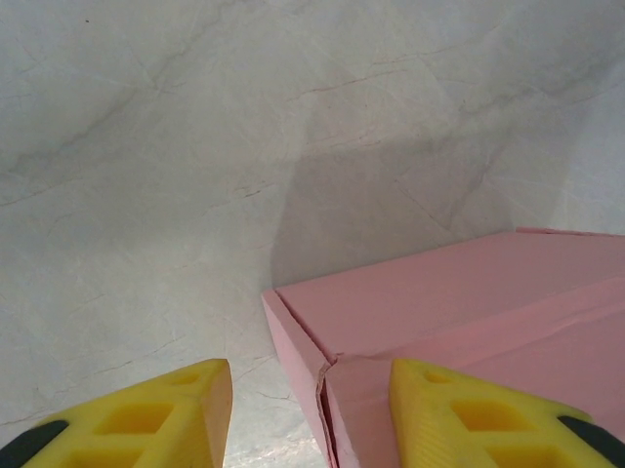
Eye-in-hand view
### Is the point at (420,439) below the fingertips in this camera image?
Yes.

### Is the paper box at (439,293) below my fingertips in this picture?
No.

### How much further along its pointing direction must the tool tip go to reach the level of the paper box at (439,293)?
Looks like 2.2 inches.

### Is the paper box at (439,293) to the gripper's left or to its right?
Confirmed: right.

